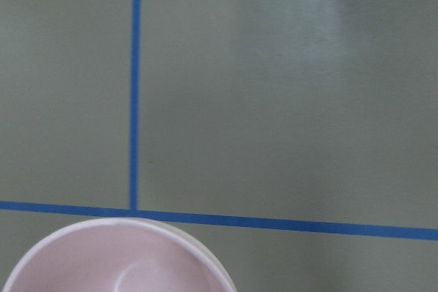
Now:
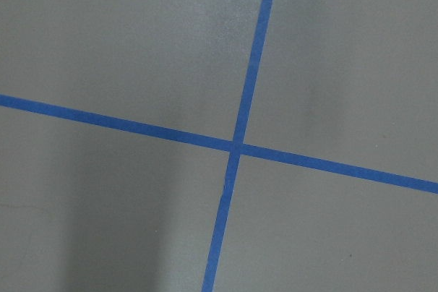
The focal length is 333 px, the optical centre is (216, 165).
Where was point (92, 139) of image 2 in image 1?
[411, 253]
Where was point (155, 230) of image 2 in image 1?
out of view
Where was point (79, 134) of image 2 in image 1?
[395, 250]
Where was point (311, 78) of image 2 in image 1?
out of view
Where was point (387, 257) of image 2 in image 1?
out of view
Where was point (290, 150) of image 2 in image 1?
out of view
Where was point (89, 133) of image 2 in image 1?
[407, 248]
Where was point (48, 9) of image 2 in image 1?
[342, 133]
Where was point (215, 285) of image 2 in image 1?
out of view
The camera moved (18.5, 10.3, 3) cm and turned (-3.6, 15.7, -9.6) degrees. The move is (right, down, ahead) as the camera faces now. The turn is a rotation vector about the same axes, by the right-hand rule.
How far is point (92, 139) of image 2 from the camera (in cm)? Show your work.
In image 1: (411, 253)
Lens distortion: small
Corrected for the turn = (411, 253) rotated by (3.6, -15.7, 9.6) degrees = (288, 244)
Parallax in x = 288 − 92 = 196 px
Pixels from centre = 288 − 216 = 72 px
Depth = (focal length × move right − pixels from centre × move ahead) ÷ parallax = (333 × 18.5 − 72 × 3) ÷ 196 = (6160.5 − 216) ÷ 196 = 5944.5 ÷ 196 = 30.3 cm
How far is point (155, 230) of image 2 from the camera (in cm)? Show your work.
In image 1: out of view, so can't triangulate
Depth by eye ≈ 30.8 cm
